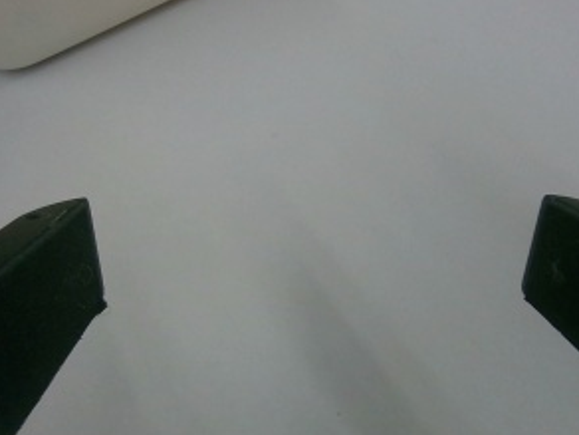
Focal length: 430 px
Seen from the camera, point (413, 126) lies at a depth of 23 centimeters.
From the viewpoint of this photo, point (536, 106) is 23 centimeters away.
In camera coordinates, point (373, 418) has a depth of 16 centimeters.
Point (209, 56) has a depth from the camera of 26 centimeters.
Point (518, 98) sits 23 centimeters from the camera.
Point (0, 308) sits 6 centimeters from the camera.
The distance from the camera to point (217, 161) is 22 centimeters.
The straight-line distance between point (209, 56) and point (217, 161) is 8 centimeters.
